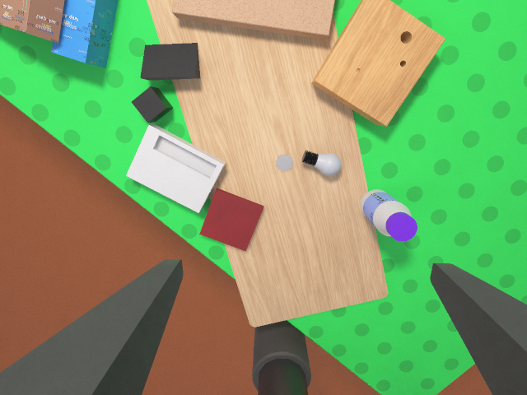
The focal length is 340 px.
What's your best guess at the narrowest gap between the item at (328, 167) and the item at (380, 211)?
around 0.053 metres
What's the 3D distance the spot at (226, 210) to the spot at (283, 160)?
around 0.101 metres
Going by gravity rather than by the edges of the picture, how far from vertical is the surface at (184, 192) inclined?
around 90 deg
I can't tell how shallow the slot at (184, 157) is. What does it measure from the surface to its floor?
around 0.010 metres
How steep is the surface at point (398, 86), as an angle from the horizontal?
around 0 deg
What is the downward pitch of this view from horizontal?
around 75 deg
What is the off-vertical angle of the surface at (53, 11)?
around 30 deg
